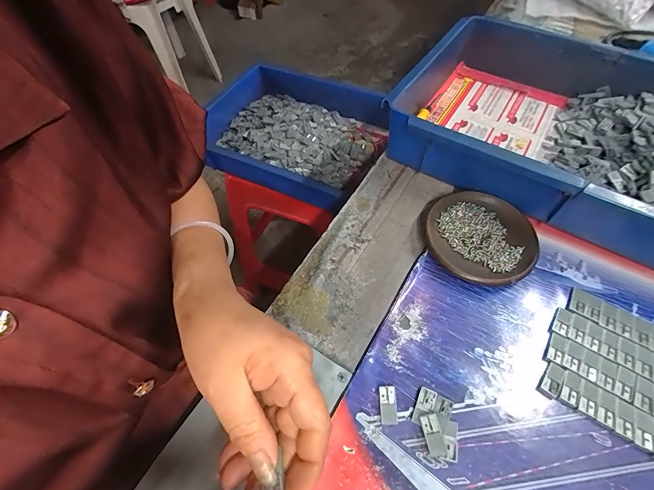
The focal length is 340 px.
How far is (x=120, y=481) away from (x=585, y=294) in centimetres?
43.4

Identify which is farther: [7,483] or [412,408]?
[412,408]

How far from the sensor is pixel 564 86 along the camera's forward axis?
0.485 meters

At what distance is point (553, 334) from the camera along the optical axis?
30.6 cm

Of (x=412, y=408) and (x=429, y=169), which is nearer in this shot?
(x=412, y=408)

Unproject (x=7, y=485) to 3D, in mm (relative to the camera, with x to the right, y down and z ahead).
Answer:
(-156, 118, 165)

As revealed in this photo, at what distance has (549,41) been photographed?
0.453 meters

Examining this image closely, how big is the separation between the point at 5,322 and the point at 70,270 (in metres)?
0.039

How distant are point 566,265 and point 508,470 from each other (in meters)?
0.208

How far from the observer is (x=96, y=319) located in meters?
0.196

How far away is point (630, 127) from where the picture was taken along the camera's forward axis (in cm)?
41.4

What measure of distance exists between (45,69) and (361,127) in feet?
2.005

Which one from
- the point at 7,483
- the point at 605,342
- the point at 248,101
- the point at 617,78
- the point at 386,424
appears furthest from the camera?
the point at 248,101

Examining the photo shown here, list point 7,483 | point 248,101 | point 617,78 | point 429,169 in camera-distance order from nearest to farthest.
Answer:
point 7,483 → point 429,169 → point 617,78 → point 248,101

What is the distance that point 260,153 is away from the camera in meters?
0.657

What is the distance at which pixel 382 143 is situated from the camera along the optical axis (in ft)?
2.282

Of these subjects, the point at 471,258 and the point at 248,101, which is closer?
the point at 471,258

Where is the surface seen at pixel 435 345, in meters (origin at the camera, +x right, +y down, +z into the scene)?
(0.098, 0.091, 0.303)

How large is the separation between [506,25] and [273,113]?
1.493 ft

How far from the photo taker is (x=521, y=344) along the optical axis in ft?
0.998

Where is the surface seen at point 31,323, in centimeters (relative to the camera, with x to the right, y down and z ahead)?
(-15.1, 4.0, 17.2)

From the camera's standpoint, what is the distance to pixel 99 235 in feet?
0.676

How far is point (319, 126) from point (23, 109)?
57.5 centimetres
